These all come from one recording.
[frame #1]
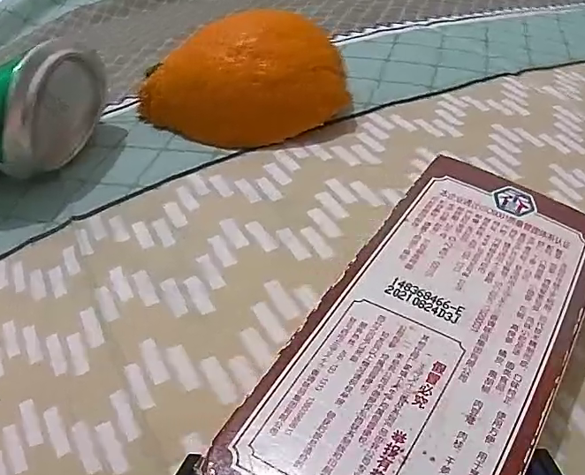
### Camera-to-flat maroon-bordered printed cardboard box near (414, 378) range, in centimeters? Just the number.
10.9

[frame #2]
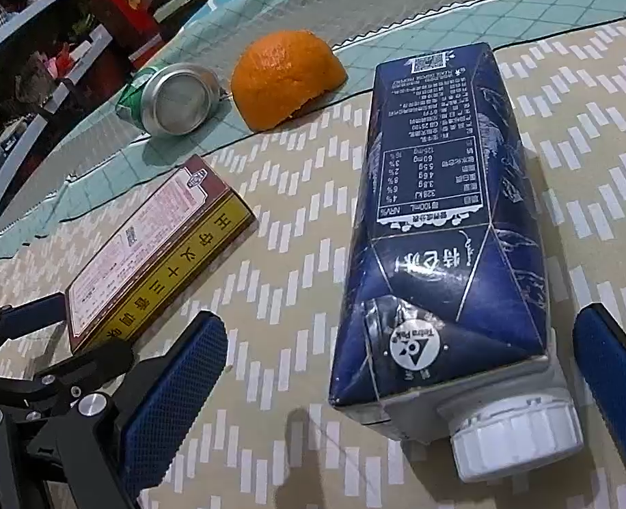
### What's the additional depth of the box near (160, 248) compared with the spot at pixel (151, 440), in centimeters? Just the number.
11.6

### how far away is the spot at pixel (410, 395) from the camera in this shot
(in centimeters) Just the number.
7.4

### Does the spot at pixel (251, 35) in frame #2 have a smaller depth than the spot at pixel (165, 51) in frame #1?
nope

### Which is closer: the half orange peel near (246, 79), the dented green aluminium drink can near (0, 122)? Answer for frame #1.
dented green aluminium drink can

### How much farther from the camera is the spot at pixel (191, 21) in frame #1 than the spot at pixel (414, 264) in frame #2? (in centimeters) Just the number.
28.1

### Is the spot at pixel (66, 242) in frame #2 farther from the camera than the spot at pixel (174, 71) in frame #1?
yep

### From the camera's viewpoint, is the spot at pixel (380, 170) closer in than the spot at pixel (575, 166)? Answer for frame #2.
yep

